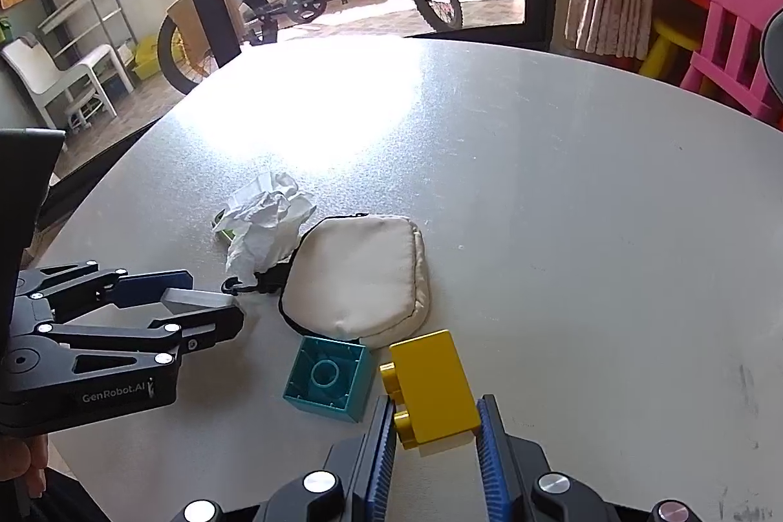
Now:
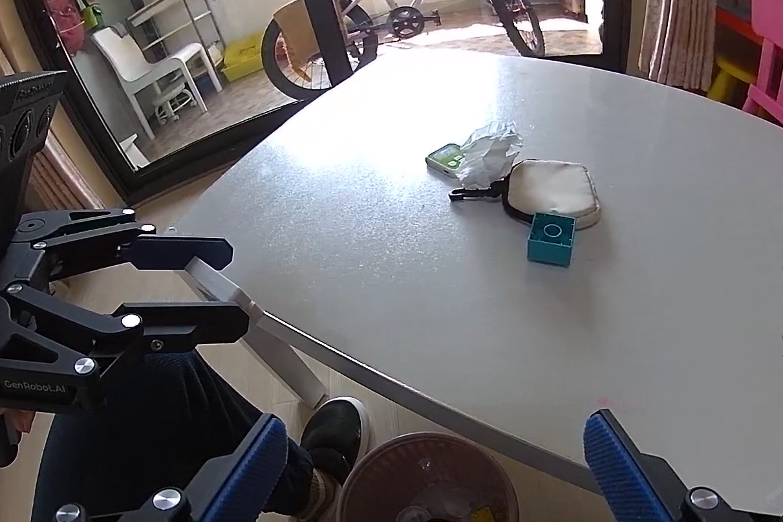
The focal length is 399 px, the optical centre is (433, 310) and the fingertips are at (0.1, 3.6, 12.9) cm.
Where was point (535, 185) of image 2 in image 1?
[325, 270]
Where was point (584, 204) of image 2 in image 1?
[393, 307]
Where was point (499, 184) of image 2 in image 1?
[276, 272]
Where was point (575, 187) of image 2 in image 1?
[385, 271]
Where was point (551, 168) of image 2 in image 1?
[358, 232]
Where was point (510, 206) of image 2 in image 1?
[284, 313]
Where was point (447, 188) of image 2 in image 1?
[225, 272]
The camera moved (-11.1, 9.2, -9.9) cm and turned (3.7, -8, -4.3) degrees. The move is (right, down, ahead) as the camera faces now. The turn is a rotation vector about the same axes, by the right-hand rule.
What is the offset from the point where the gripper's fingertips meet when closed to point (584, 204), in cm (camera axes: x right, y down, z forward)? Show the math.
In image 1: (393, 307)
Lens distortion: too large to triangulate
Depth ≈ 28.6 cm
Right of the camera ≈ 11.7 cm
Down from the camera ≈ -8.2 cm
Offset = (right, down, depth) - fingertips = (11.7, -8.2, 28.6) - (0.1, 3.6, 12.9) = (11.6, -11.8, 15.7) cm
Between the fingers? no
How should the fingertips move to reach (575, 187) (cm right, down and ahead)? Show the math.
In image 1: (385, 271)
Lens distortion: too large to triangulate
Depth ≈ 30.0 cm
Right of the camera ≈ 11.6 cm
Down from the camera ≈ -10.0 cm
Offset = (right, down, depth) - fingertips = (11.6, -10.0, 30.0) - (0.1, 3.6, 12.9) = (11.5, -13.6, 17.1) cm
Between the fingers? no
